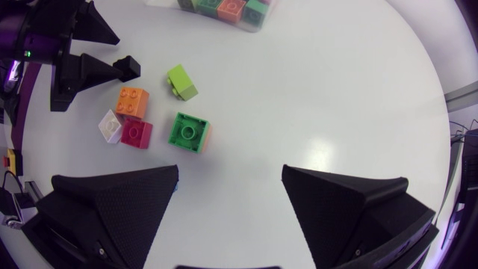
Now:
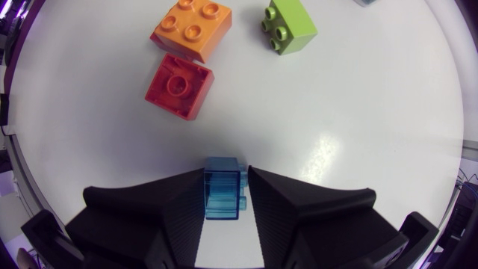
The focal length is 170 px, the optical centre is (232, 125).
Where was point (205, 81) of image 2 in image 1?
[143, 129]
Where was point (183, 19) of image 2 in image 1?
[124, 102]
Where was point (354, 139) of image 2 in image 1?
[254, 140]
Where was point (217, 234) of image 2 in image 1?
[175, 221]
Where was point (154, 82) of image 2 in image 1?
[122, 134]
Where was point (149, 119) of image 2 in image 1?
[125, 154]
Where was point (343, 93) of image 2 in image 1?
[236, 111]
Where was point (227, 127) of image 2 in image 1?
[164, 151]
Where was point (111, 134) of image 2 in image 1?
[107, 167]
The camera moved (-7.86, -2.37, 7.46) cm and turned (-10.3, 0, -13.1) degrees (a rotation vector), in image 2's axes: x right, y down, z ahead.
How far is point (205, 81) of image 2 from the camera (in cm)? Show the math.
In image 1: (143, 129)
Lens distortion: too large to triangulate
Depth ≈ 9.3 cm
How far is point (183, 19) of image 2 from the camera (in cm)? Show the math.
In image 1: (124, 102)
Lens distortion: too large to triangulate
Depth ≈ 7.5 cm
